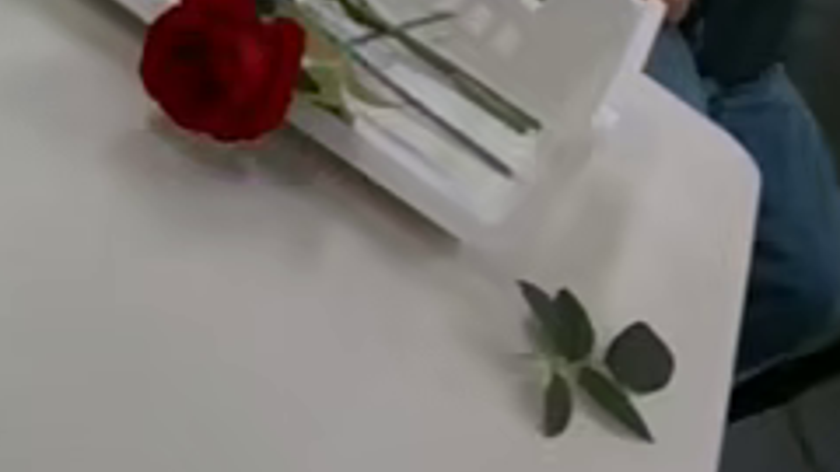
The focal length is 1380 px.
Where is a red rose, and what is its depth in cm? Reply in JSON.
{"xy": [218, 57], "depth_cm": 71.7}
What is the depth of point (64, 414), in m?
0.575
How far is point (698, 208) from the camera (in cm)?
107.1
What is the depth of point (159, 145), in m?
0.749
